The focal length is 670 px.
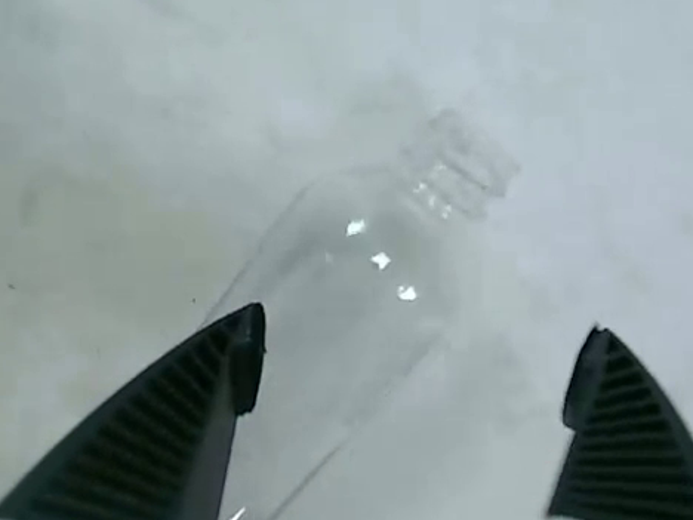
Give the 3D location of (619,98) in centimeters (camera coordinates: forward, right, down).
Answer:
(14.2, 5.7, -3.4)

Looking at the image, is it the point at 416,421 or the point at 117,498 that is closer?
the point at 117,498

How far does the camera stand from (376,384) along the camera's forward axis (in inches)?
6.73

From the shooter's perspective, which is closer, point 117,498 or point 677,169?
point 117,498

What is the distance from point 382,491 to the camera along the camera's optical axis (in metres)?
0.186

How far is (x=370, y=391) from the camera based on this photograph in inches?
6.77

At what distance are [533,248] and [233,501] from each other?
107mm

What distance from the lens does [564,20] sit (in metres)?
0.136

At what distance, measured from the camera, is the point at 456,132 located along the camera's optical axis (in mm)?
145

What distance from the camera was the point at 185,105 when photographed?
0.141 meters

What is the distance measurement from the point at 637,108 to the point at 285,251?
8.2 centimetres

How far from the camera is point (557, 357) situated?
6.57 inches

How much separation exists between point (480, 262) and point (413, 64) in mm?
48

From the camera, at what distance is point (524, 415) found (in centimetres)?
17.4

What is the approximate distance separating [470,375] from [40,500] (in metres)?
0.111

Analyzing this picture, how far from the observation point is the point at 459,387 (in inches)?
6.74

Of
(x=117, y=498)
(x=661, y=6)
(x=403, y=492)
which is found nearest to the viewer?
(x=117, y=498)

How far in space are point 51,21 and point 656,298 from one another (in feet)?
0.483

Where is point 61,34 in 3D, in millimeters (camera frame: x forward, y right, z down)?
(135, -58, -46)

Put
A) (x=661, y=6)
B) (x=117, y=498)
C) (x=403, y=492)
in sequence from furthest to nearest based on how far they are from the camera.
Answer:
(x=403, y=492) > (x=661, y=6) > (x=117, y=498)

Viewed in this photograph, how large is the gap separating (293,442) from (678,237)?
0.350 ft

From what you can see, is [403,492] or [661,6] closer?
[661,6]

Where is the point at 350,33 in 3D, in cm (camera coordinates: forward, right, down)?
(13.6, 0.1, -4.6)
